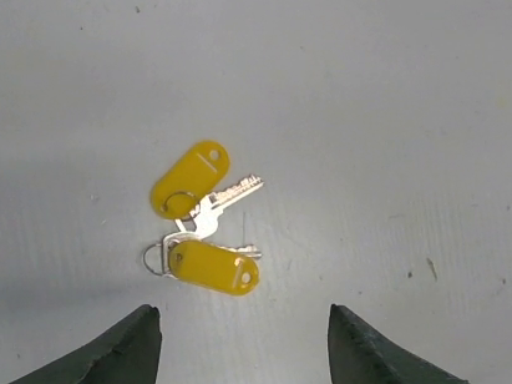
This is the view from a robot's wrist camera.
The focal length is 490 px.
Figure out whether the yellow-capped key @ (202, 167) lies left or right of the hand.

left

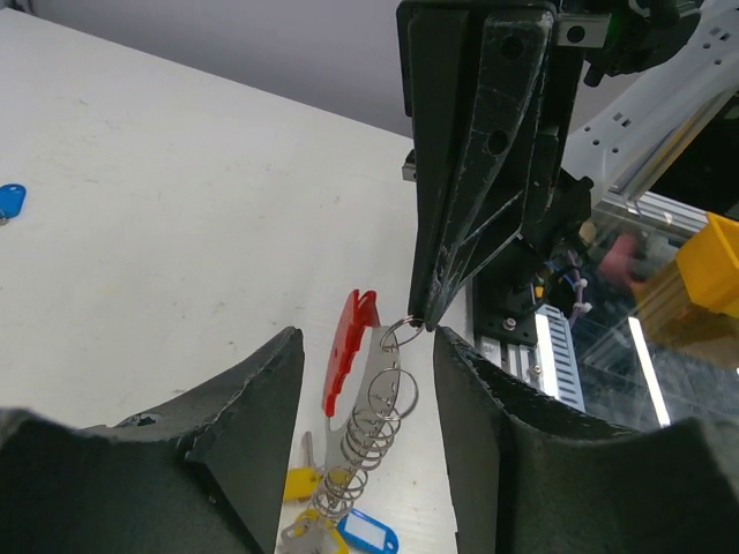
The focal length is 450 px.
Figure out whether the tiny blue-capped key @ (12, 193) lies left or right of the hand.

left

